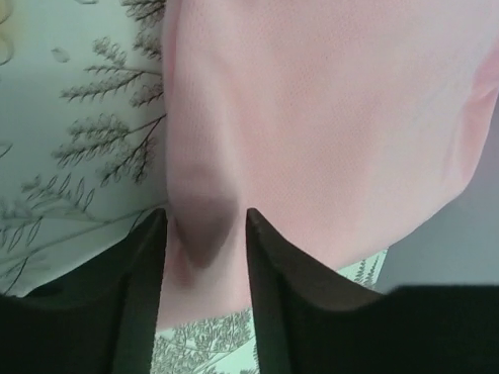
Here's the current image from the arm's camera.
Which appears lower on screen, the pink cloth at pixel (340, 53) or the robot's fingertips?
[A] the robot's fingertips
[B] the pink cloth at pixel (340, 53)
A
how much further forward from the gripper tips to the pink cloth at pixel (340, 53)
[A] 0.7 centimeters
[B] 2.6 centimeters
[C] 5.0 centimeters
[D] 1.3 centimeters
C
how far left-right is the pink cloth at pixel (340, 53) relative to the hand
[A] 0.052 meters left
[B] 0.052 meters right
B
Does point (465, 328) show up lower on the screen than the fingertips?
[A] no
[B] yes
B
